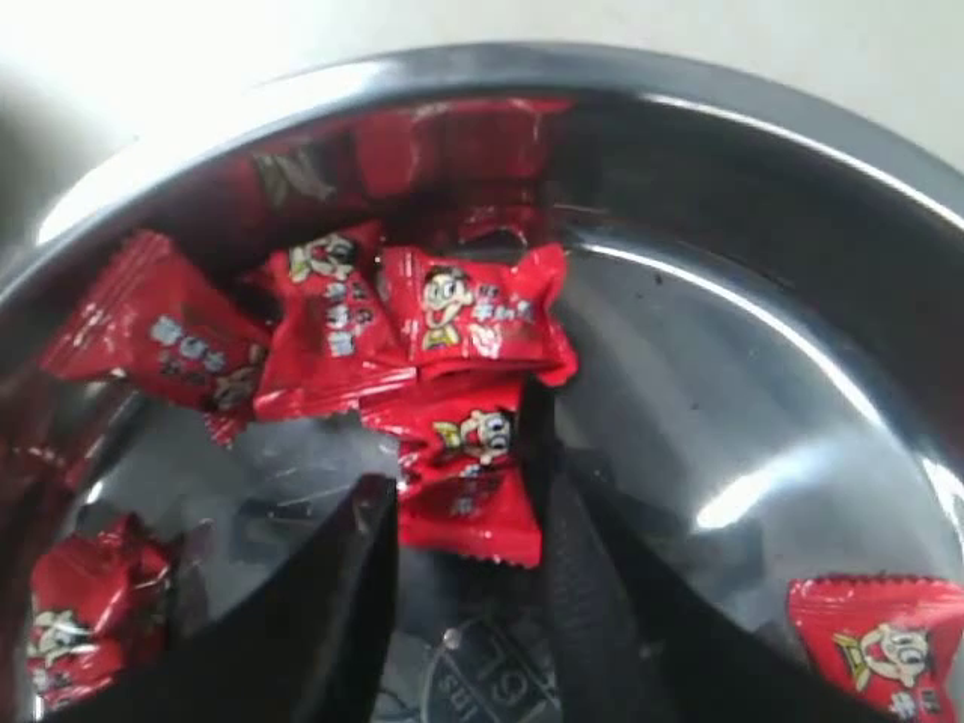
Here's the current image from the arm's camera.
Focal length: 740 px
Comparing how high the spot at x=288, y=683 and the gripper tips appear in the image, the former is lower.
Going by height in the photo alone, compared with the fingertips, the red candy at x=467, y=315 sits higher.
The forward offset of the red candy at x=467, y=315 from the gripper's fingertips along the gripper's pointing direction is 0.9 inches.
